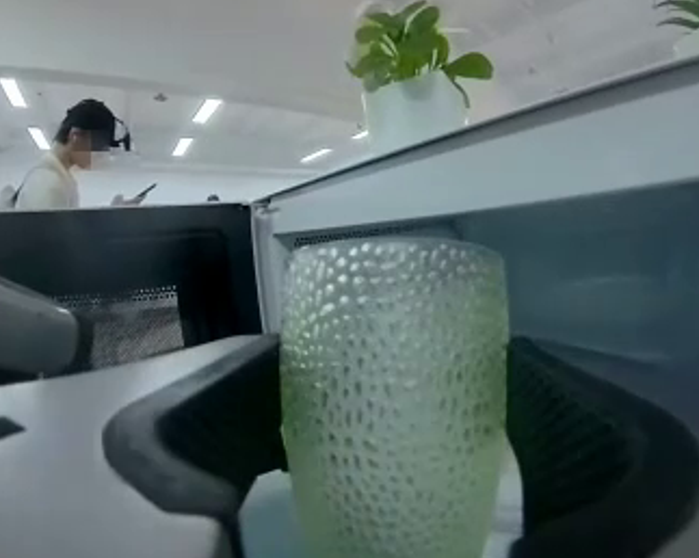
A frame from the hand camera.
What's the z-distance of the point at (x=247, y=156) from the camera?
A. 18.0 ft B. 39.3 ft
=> A.
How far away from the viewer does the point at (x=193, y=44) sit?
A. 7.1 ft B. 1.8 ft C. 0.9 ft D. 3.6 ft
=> A.
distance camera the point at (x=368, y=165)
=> 0.5 ft
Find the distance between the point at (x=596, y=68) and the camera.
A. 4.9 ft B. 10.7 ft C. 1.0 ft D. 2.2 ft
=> B.
